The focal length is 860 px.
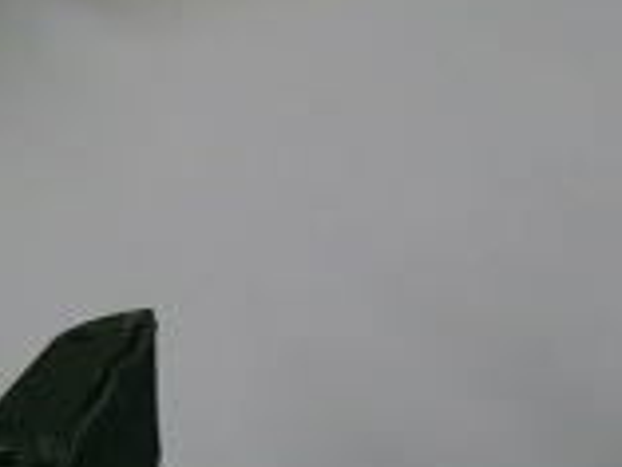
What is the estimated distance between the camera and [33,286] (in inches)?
10.51

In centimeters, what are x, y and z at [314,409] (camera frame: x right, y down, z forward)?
(0.1, 4.4, 21.3)

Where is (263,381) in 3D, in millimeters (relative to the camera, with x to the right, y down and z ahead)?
(-12, 39, 222)

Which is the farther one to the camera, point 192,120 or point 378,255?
point 192,120

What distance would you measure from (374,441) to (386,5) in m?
0.19

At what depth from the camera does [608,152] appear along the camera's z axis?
254mm

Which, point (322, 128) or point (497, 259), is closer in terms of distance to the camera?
point (497, 259)

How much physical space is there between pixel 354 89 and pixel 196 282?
95 millimetres

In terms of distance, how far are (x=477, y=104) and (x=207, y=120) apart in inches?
3.68

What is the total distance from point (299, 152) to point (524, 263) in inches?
3.50

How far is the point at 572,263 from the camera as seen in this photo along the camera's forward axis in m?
0.23

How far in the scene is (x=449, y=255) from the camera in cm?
23.9

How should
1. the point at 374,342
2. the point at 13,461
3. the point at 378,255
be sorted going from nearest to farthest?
the point at 13,461
the point at 374,342
the point at 378,255

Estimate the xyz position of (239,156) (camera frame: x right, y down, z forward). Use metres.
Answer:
(-0.023, -0.025, 0.290)

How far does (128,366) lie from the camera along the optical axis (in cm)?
8.8

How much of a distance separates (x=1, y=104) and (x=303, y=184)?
0.471ft

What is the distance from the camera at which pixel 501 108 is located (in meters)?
0.28

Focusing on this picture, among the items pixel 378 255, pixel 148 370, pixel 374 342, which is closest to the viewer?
pixel 148 370

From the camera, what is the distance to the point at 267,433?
0.691 feet

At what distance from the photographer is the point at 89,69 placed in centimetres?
35.1

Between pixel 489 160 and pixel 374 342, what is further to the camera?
pixel 489 160

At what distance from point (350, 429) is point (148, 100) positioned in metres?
0.17

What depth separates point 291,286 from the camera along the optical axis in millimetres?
243
